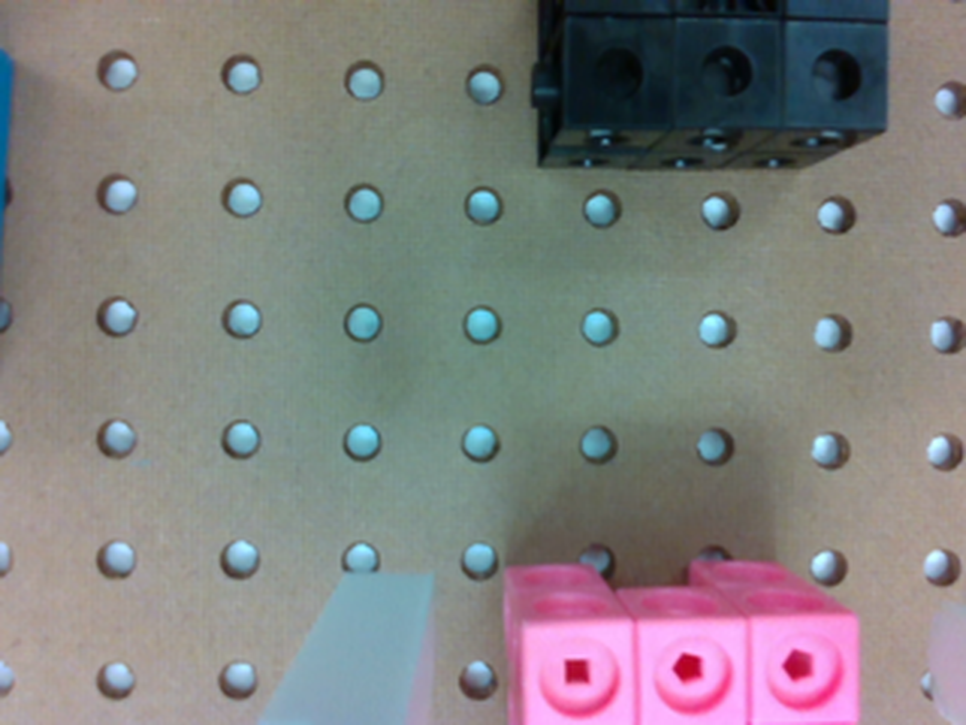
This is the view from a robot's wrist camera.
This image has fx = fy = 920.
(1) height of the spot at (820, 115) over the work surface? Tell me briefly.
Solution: It's 3.7 cm up.
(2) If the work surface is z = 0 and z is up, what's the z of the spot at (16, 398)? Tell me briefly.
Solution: Its height is 0.0 cm.
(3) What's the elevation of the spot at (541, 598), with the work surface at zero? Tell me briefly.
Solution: Its height is 2.3 cm.
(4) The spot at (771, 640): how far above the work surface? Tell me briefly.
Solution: It's 3.7 cm up.
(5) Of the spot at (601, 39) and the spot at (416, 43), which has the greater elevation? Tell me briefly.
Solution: The spot at (601, 39) is higher.
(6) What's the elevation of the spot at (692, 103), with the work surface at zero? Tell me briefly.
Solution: It's 3.7 cm up.
